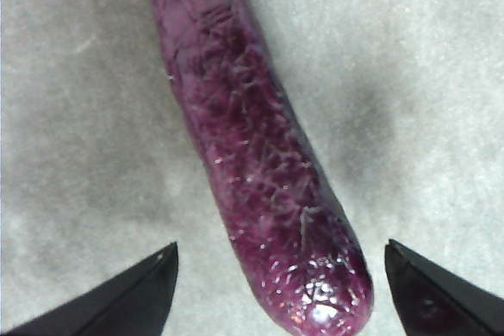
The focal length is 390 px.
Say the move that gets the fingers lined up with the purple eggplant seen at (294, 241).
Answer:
0.4 centimeters right and 0.9 centimeters up.
